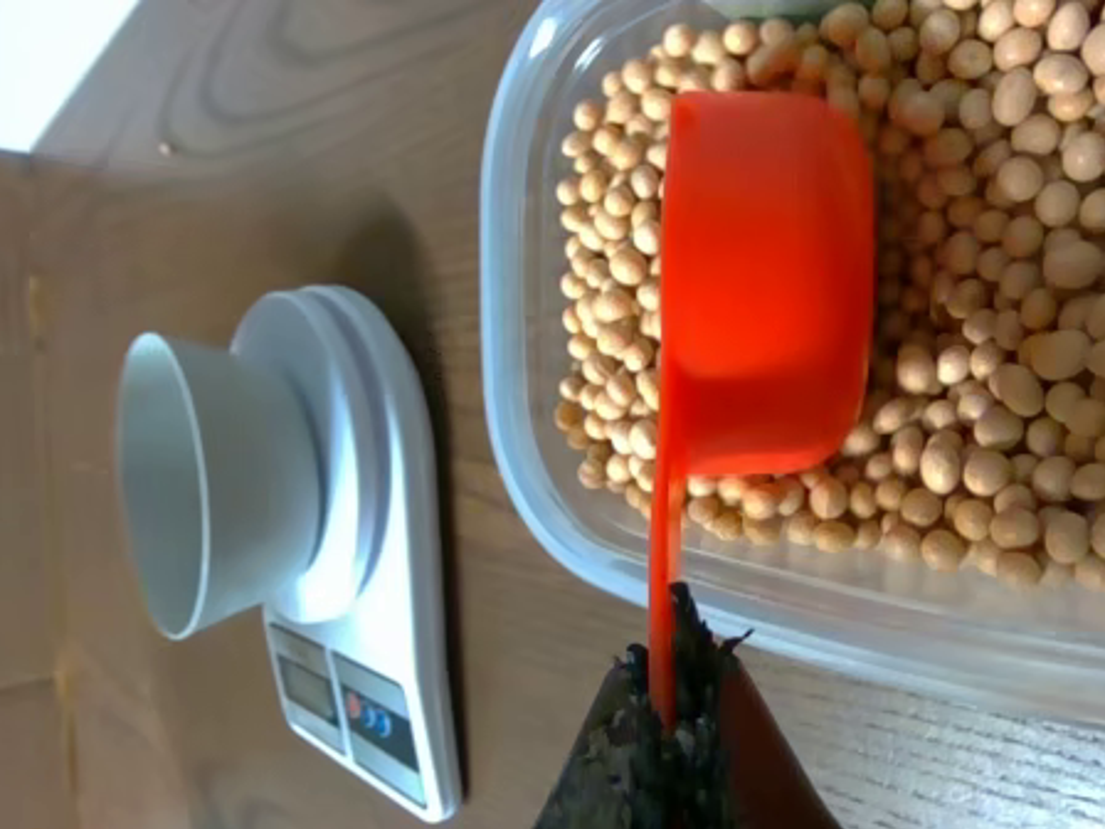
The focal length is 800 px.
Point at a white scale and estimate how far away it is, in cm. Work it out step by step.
Location: (356, 632)
Opposite edges: (320, 288), (378, 790)
Span in pixels = √((378 - 320)² + (790 - 288)²) = 505 px
Physical span ≈ 21.9 cm
Distance = focal length · physical span / span in pixels = 800 · 21.9 / 505 = 34.7 cm
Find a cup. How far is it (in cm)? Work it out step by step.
Location: (220, 479)
Opposite edges: (196, 345), (241, 610)
Span in pixels = √((241 - 196)² + (610 - 345)²) = 269 px
Physical span ≈ 10.0 cm
Distance = focal length · physical span / span in pixels = 800 · 10.0 / 269 = 29.7 cm
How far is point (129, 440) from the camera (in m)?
0.346
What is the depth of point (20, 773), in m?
0.908
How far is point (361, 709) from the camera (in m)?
0.348
